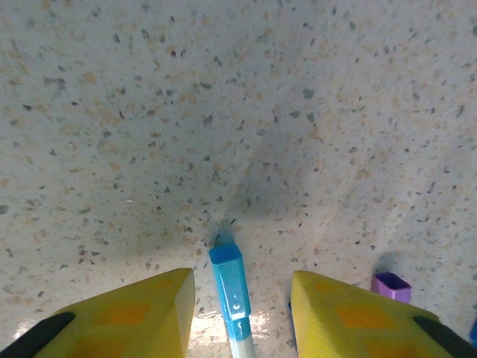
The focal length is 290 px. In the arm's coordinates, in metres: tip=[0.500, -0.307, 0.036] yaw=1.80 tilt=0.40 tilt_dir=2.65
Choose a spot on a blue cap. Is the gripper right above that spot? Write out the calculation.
Blue cap: pixel (226, 257)
Spot straight below the gripper: (236, 273)
Gap right in the image ≈ -0.003 m
Gap up in the image ≈ 0.006 m
Image right, in the arm's axes = (cos(yaw), sin(yaw)) = (cos(1.80), sin(1.80)) = (-0.227, 0.974)
Image up, in the arm's axes = (-sin(yaw), cos(yaw)) = (-0.974, -0.227)
Move = gap right * image right + gap up * image up = -0.003 * (-0.227, 0.974) + 0.006 * (-0.974, -0.227) = (-0.005, -0.004) m
Target = tip + move = (0.500, -0.307) + (-0.005, -0.004) = (0.495, -0.311) m
Length of the move = sqrt((-0.005)^2 + (-0.004)^2) = 0.006 m
Lined up (within 0.02 m)? 0.006 < 0.02, so yes
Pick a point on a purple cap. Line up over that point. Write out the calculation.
Purple cap: pixel (386, 283)
Spot straight below the gripper: (236, 273)
Gap right in the image ≈ 0.066 m
Gap up in the image ≈ -0.015 m
Image right, in the arm's axes = (cos(yaw), sin(yaw)) = (cos(1.80), sin(1.80)) = (-0.227, 0.974)
Image up, in the arm's axes = (-sin(yaw), cos(yaw)) = (-0.974, -0.227)
Move = gap right * image right + gap up * image up = 0.066 * (-0.227, 0.974) + (-0.015) * (-0.974, -0.227) = (0.000, 0.068) m
Target = tip + move = (0.500, -0.307) + (0.000, 0.068) = (0.500, -0.239) m
Length of the move = sqrt(0.000^2 + 0.068^2) = 0.068 m
Lined up before moving (within 0.02 m)? 0.068 >= 0.02, so no
